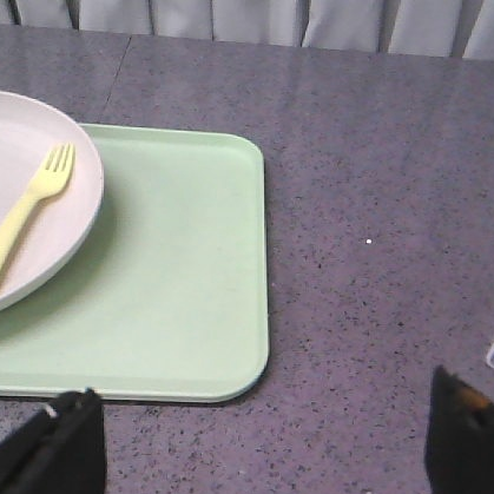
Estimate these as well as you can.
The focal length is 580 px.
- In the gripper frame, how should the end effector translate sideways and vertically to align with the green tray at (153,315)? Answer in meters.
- 0.07 m to the left, 0.08 m down
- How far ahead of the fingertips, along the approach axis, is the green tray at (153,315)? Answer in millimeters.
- 230 mm
